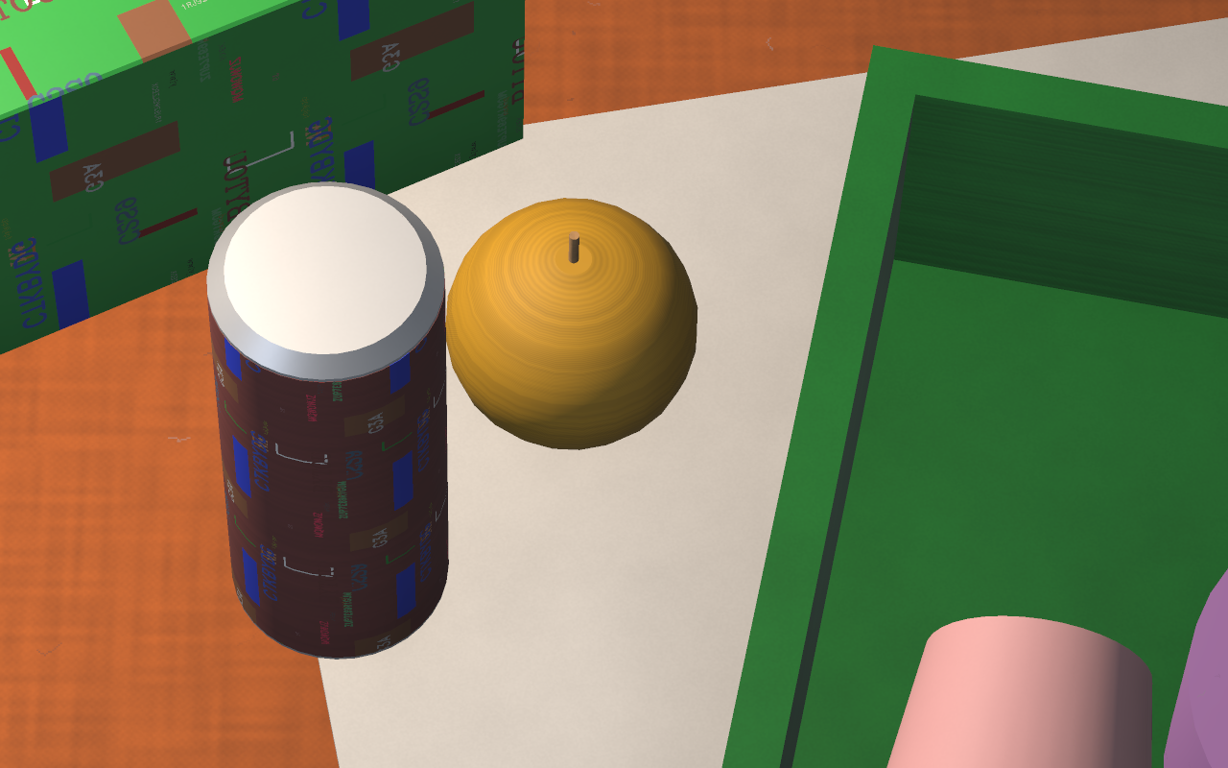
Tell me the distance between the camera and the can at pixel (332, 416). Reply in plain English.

The camera is 1048mm from the can at pixel (332, 416).

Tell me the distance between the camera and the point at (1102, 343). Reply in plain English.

The camera is 1197mm from the point at (1102, 343).

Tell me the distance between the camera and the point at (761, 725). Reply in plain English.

The camera is 1054mm from the point at (761, 725).

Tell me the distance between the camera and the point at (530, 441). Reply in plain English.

The camera is 1160mm from the point at (530, 441).

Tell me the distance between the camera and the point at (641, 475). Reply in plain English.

The camera is 1176mm from the point at (641, 475).

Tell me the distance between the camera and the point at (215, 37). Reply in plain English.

The camera is 1128mm from the point at (215, 37).

